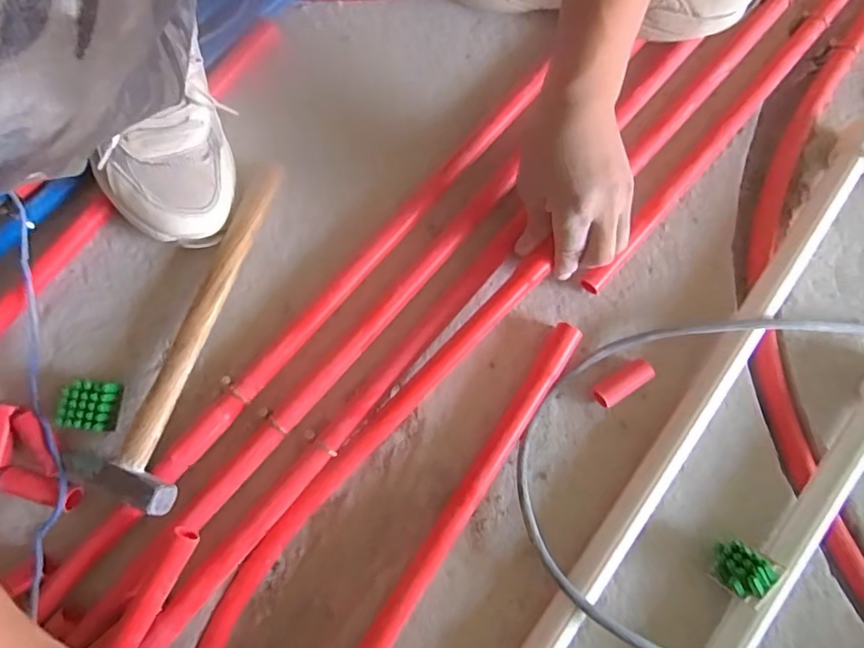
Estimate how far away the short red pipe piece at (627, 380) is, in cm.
44.2
